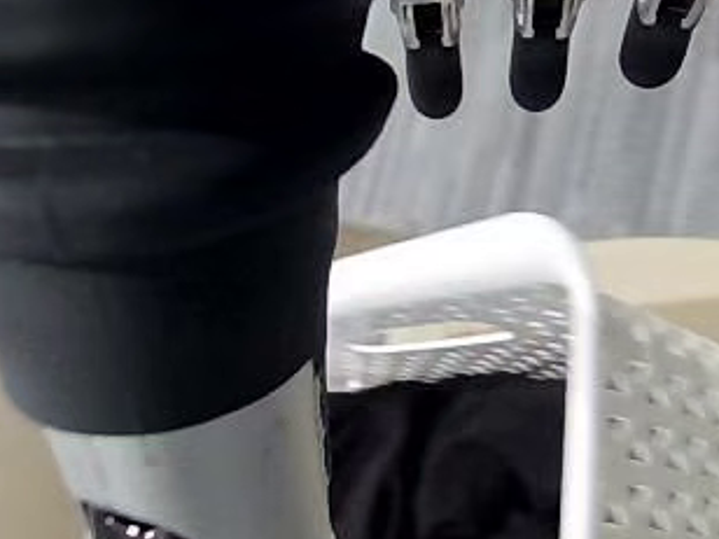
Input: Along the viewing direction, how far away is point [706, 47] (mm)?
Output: About 787 mm from the camera.
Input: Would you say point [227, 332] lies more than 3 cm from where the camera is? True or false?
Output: true
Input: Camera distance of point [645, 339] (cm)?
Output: Depth: 17.1 cm.
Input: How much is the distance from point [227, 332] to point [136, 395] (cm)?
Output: My estimate is 1.1 cm.
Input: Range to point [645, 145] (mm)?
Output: I'd estimate 838 mm.
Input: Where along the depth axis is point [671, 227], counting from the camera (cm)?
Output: Roughly 78.3 cm from the viewpoint.
